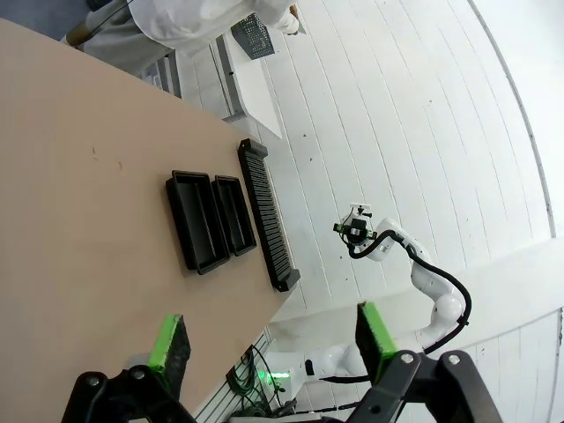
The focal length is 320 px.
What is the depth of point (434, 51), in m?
1.91
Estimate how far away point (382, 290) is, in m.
2.01
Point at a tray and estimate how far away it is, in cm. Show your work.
Pixel: (243, 238)
Edges: (224, 176), (244, 252)
Apparent span = sqrt((244 - 224)**2 + (252 - 176)**2) = 79 px
Real span ~ 19.1 cm
Depth = focal length * real span / apparent span = 320 * 19.1 / 79 = 77.4 cm
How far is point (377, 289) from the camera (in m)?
2.02
